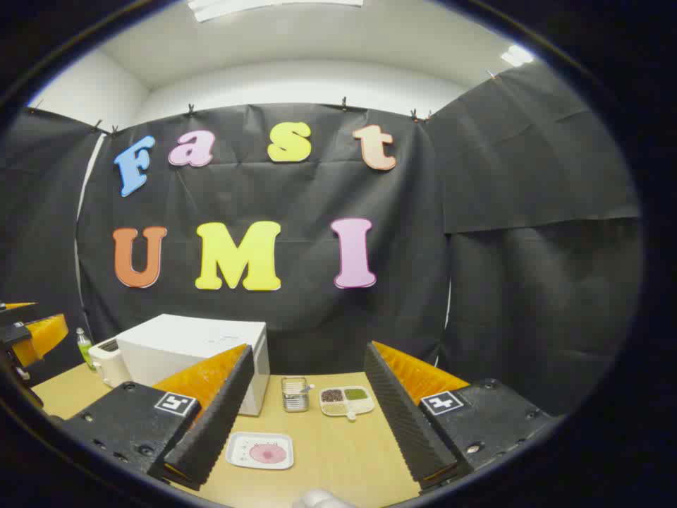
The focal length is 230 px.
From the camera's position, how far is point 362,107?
3.002 feet

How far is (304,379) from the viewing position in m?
0.603

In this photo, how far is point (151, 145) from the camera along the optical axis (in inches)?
26.60

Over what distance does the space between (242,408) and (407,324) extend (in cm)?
72.4

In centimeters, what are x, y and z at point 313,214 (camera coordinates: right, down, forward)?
(-9.4, -17.3, 86.2)

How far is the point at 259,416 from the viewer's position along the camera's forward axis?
1.497 ft

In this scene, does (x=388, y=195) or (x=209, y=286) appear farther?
(x=388, y=195)

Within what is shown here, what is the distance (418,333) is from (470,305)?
26.9 cm

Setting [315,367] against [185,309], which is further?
[315,367]

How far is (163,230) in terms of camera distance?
27.74 inches

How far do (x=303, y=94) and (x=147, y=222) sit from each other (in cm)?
104.8

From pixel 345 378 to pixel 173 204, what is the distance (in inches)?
40.93

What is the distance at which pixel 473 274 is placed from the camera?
0.764 metres

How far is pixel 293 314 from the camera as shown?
82.8 centimetres

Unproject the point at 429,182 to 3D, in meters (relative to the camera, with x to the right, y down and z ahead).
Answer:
(0.426, -0.363, 0.919)

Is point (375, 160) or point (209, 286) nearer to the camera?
point (209, 286)

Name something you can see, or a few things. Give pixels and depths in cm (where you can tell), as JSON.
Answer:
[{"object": "microwave", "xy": [186, 345], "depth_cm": 44.5}, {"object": "small white appliance", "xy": [105, 360]}, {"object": "metal holder", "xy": [293, 394], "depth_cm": 54.7}]

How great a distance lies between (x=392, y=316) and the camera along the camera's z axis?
883 millimetres
